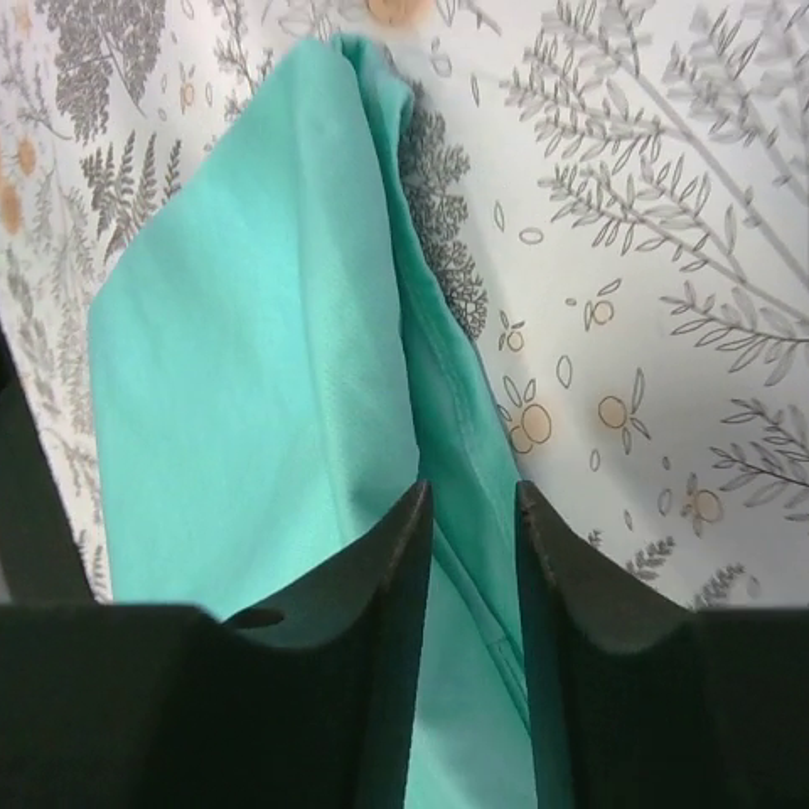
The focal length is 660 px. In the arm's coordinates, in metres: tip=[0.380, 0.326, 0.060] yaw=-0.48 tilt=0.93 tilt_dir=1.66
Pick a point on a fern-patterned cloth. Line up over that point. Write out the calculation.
Fern-patterned cloth: at (715, 223)
Going straight down, the gripper lands at: (570, 463)
Offset right in the image ~ 0.038 m
Offset up in the image ~ 0.063 m
Image right, in the arm's axes = (cos(yaw), sin(yaw)) = (cos(-0.48), sin(-0.48)) = (0.887, -0.462)
Image up, in the arm's axes = (-sin(yaw), cos(yaw)) = (0.462, 0.887)
Move = offset right * image right + offset up * image up = 0.038 * (0.887, -0.462) + 0.063 * (0.462, 0.887) = (0.063, 0.038) m
New position = tip + move = (0.380, 0.326) + (0.063, 0.038) = (0.443, 0.364) m
Distance to move = sqrt(0.063**2 + 0.038**2) = 0.074 m
Already lined up (within 0.02 m)? 0.074 >= 0.02, so no
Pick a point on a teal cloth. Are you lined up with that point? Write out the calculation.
Teal cloth: at (287, 375)
Going straight down, the gripper lands at: (570, 463)
Offset right in the image ~ -0.084 m
Offset up in the image ~ 0.023 m
Image right, in the arm's axes = (cos(yaw), sin(yaw)) = (cos(-0.48), sin(-0.48)) = (0.887, -0.462)
Image up, in the arm's axes = (-sin(yaw), cos(yaw)) = (0.462, 0.887)
Move = offset right * image right + offset up * image up = -0.084 * (0.887, -0.462) + 0.023 * (0.462, 0.887) = (-0.064, 0.059) m
New position = tip + move = (0.380, 0.326) + (-0.064, 0.059) = (0.316, 0.385) m
Distance to move = sqrt((-0.064)**2 + 0.059**2) = 0.087 m
Lined up (within 0.02 m)? 0.087 >= 0.02, so no
